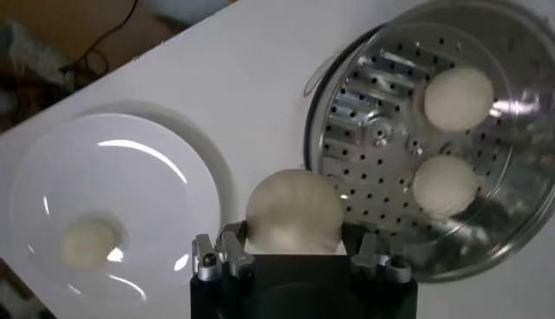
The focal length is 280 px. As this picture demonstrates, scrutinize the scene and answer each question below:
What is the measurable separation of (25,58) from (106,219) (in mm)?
924

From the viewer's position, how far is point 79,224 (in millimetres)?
459

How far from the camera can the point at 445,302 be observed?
56.3 cm

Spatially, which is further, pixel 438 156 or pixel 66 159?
pixel 66 159

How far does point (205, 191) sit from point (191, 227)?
75 mm

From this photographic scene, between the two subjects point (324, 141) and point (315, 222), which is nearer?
point (315, 222)

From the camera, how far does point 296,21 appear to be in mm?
458

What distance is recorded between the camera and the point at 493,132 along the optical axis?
375 millimetres

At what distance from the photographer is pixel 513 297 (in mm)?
569

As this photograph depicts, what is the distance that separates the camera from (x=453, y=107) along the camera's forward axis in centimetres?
32.3

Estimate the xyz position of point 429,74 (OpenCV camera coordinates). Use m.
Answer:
(0.186, -0.107, 0.352)

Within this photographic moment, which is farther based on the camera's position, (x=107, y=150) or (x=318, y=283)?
(x=107, y=150)

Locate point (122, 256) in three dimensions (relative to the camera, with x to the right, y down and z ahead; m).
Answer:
(-0.276, 0.167, 0.493)

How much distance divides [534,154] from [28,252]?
763mm

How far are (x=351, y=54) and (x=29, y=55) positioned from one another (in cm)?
123.2

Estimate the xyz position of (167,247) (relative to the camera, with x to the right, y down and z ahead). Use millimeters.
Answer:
(-199, 152, 498)

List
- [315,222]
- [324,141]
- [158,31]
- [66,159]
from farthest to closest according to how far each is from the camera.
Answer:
[158,31], [66,159], [324,141], [315,222]

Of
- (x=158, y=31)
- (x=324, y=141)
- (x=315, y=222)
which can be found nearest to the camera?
(x=315, y=222)

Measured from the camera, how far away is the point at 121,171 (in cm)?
46.3

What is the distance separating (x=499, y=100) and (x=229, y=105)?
15.15 inches

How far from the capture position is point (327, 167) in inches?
14.17

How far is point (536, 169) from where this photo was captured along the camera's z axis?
34.5 centimetres

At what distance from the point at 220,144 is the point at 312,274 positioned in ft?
1.190
